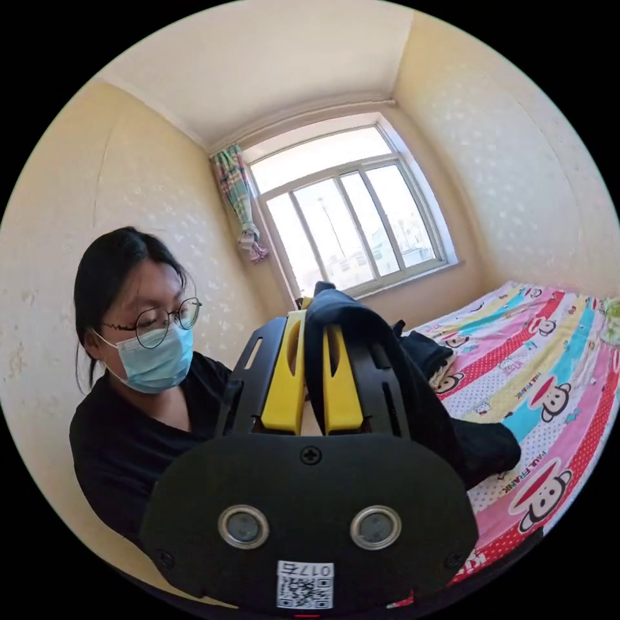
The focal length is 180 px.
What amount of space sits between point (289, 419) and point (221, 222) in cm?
165.5

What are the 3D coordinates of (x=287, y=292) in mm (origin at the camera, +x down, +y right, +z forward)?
(-225, -216, 1629)

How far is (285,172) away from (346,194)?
2.376 feet

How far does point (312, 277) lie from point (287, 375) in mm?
1695

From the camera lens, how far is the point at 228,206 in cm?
140.2

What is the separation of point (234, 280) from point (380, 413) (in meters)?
1.419

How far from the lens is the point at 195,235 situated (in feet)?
3.065

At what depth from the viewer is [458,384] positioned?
1.727 feet

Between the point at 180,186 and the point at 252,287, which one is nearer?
the point at 180,186

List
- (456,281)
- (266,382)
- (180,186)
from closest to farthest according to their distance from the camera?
(266,382)
(180,186)
(456,281)

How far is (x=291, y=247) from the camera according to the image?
169.1cm

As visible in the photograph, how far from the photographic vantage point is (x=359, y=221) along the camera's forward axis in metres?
1.576

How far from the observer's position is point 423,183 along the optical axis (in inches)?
50.66

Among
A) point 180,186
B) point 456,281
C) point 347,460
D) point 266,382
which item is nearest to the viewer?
point 347,460

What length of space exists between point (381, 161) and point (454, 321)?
1.761 m

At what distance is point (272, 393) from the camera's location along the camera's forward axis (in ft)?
0.225

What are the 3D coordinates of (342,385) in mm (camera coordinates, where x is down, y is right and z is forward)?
(28, 13, 71)

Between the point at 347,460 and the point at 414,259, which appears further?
the point at 414,259

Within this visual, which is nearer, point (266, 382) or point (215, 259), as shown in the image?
point (266, 382)

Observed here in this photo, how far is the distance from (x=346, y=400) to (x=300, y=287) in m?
1.696

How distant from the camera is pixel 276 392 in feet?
0.227

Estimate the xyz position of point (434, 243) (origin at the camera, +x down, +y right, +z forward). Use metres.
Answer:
(-0.754, 1.260, 1.509)

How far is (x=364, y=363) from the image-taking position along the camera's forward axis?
3.09 inches
